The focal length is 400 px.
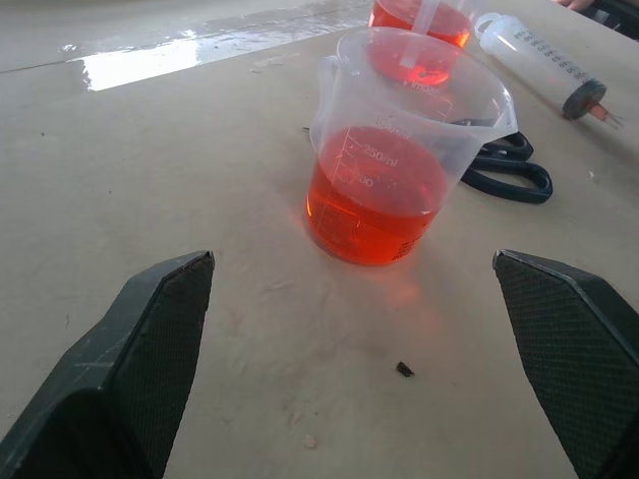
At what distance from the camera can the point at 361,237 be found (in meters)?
0.172

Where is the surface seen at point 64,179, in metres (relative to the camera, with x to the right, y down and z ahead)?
(-0.111, -0.026, 0.175)

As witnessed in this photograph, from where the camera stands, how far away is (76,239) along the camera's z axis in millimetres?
156

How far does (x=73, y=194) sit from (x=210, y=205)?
0.057 m

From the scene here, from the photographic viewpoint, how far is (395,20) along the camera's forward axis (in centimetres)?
28.5

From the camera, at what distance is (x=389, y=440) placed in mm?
130

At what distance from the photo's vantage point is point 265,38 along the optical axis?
1.021 ft

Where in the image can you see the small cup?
[399, 168]

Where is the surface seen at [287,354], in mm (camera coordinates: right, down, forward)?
(-11, 41, 143)

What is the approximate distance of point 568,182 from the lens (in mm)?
271

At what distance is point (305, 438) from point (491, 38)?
1.313 feet

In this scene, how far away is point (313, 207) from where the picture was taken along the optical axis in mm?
184

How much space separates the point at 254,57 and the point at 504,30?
0.250m

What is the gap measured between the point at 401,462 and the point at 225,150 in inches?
6.40

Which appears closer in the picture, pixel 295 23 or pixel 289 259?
pixel 289 259

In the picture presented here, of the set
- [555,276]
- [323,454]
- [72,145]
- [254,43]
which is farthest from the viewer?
[254,43]

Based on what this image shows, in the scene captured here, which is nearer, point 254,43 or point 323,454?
point 323,454

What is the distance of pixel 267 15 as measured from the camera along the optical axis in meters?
0.338
